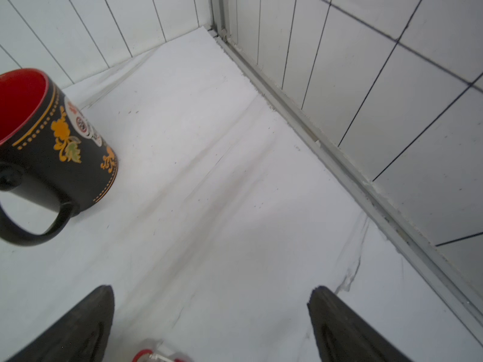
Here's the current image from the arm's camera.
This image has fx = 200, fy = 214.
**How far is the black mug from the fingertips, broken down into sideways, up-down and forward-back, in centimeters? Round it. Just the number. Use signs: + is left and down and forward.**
(15, -5, 9)

